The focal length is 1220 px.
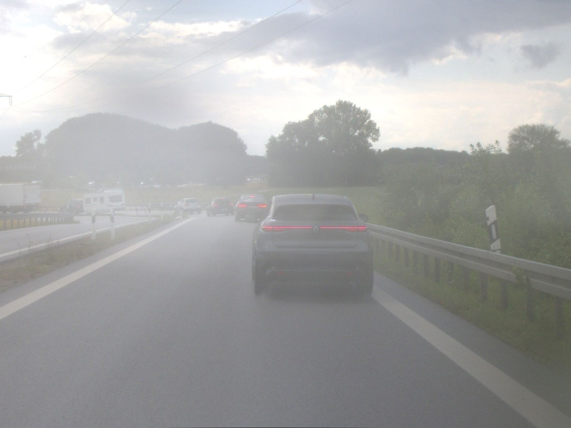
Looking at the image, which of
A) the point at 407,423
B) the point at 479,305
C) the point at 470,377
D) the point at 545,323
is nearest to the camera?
the point at 407,423

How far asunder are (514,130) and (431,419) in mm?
7690

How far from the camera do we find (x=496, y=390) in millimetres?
9481

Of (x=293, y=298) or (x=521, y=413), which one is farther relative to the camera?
(x=293, y=298)

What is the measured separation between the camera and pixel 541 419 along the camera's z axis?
8358 mm

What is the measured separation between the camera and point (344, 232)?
665 inches

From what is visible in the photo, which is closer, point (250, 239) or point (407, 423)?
point (407, 423)

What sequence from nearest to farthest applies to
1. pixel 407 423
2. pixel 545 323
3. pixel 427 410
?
pixel 407 423
pixel 427 410
pixel 545 323

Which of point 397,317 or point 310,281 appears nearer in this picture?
point 397,317

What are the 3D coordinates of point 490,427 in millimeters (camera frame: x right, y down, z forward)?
(1352, 1399, 8081)

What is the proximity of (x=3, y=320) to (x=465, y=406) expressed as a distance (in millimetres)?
7286

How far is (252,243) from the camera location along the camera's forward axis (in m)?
16.9

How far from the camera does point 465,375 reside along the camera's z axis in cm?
1037

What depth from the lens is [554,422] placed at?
8.22 m

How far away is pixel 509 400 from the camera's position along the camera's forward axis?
9.11 meters

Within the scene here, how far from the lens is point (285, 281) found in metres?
16.8

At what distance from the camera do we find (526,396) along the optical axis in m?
9.29

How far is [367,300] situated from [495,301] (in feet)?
6.12

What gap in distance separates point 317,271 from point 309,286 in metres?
0.25

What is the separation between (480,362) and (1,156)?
6.92 meters

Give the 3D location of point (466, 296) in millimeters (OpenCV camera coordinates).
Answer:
(2647, 1200, 17889)

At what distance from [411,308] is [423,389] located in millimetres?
6665

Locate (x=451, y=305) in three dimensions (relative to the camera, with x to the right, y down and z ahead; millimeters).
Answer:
(2286, 1247, 16826)
